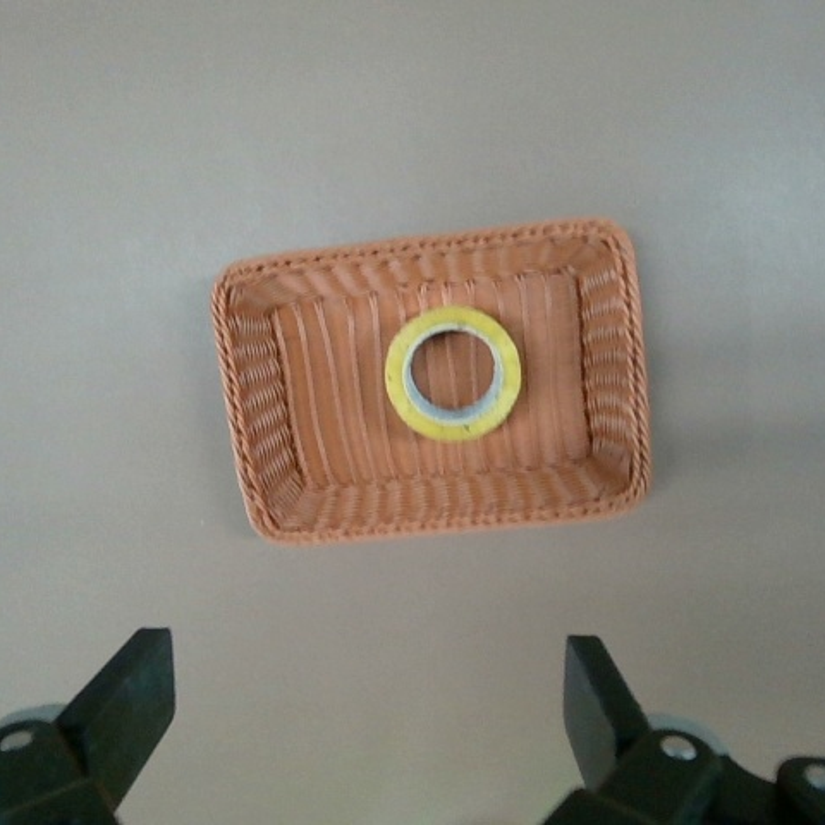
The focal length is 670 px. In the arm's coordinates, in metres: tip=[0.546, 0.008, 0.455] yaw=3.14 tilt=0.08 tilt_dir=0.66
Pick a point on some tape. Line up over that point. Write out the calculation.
Tape: pixel (435, 421)
Spot straight below the gripper: (429, 429)
Error right in the picture ≈ 0.005 m
Error up in the picture ≈ 0.006 m
Picture right, in the arm's axes = (cos(yaw), sin(yaw)) = (cos(3.14), sin(3.14)) = (-1.000, 0.002)
Picture up, in the arm's axes = (-sin(yaw), cos(yaw)) = (-0.002, -1.000)
Move = error right * picture right + error up * picture up = 0.005 * (-1.000, 0.002) + 0.006 * (-0.002, -1.000) = (-0.005, -0.006) m
Goal = tip + move = (0.546, 0.008) + (-0.005, -0.006) = (0.541, 0.002) m
Distance to move = sqrt((-0.005)^2 + (-0.006)^2) = 0.008 m
Lined up already (within 0.02 m)? 0.008 < 0.02, so yes
